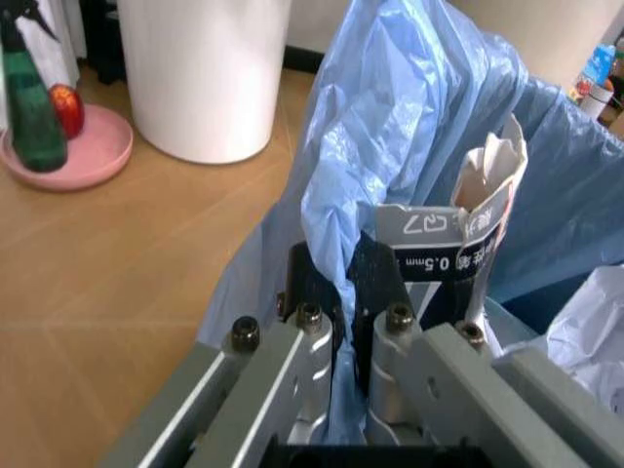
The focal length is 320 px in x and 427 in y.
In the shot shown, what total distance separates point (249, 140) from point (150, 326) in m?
0.374

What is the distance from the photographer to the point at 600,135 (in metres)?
0.168

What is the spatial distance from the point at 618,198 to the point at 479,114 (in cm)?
8.9

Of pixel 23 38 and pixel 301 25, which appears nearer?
pixel 23 38

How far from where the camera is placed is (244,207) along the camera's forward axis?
652mm

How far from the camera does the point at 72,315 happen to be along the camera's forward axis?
0.443 m

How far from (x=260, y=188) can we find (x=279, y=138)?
0.181m

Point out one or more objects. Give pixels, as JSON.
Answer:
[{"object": "printed wrapper", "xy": [472, 229]}]

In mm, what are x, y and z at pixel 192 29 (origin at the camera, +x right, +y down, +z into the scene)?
(-204, -266, 545)

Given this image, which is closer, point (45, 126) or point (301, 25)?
point (45, 126)

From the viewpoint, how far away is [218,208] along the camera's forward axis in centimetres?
62.8

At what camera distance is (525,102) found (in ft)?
0.554

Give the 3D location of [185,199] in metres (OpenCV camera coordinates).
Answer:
(-0.243, -0.050, 0.615)

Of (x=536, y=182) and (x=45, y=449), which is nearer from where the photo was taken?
(x=536, y=182)

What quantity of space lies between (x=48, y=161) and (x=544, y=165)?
70.7 centimetres

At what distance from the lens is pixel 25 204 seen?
0.519 metres

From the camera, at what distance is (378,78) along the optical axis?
0.401 ft

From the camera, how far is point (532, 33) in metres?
0.660
